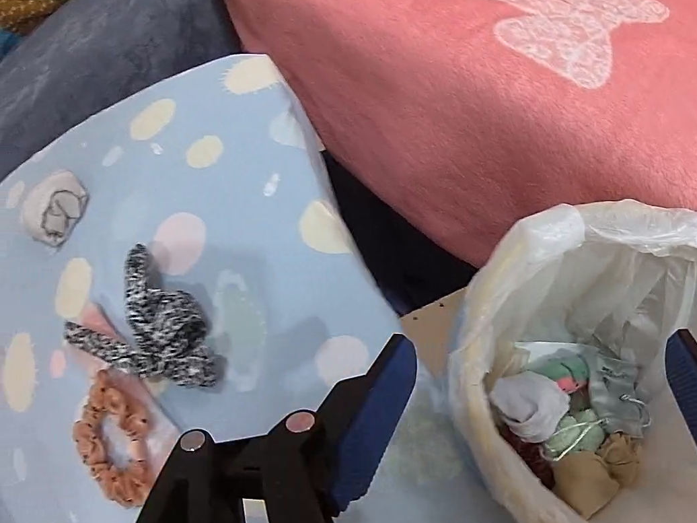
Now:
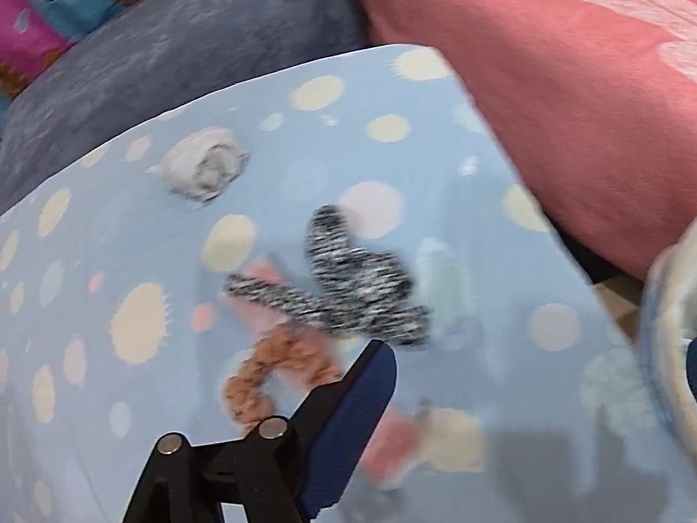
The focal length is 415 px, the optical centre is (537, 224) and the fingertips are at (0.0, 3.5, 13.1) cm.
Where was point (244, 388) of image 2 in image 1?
[86, 432]
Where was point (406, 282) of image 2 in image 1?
[189, 324]
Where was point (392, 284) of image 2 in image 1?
[176, 327]
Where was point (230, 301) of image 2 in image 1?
[70, 348]
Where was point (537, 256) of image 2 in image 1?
[331, 283]
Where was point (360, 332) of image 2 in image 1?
[161, 377]
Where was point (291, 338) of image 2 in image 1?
[106, 384]
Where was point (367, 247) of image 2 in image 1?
[167, 286]
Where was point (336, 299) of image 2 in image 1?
[141, 342]
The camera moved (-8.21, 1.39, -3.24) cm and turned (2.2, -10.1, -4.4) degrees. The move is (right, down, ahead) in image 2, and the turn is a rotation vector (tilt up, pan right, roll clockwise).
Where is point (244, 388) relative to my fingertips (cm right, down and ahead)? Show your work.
Same point in image 1: (86, 432)
Lens distortion: too large to triangulate
Depth by eye ≈ 16.5 cm
Right of the camera ≈ -15.4 cm
Down from the camera ≈ 8.6 cm
From the fingertips = (right, down, depth) - fingertips = (-15.4, 8.6, 16.5) - (0.0, 3.5, 13.1) = (-15.4, 5.1, 3.4) cm
If I closed now, would that point be between the fingertips? no
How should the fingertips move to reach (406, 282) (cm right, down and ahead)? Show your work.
Same point in image 1: (189, 324)
Lens distortion: too large to triangulate
Depth by eye ≈ 21.6 cm
Right of the camera ≈ -7.2 cm
Down from the camera ≈ 3.1 cm
From the fingertips = (right, down, depth) - fingertips = (-7.2, 3.1, 21.6) - (0.0, 3.5, 13.1) = (-7.2, -0.4, 8.5) cm
If I closed now, would that point be between the fingertips? no
